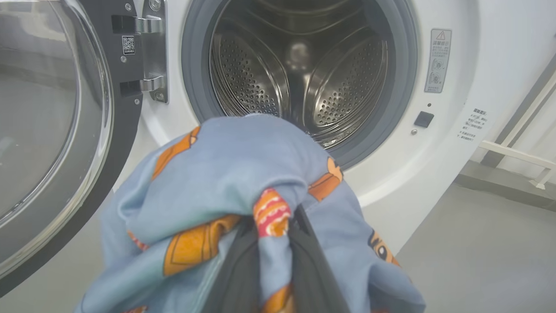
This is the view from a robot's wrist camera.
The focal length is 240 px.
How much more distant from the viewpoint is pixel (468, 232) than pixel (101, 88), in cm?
68 cm.
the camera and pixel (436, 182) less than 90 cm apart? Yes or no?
Yes.
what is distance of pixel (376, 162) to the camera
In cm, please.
38 cm.
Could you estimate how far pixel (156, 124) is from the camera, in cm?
37 cm.
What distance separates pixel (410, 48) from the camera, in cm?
29 cm.
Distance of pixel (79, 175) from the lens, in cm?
20 cm.
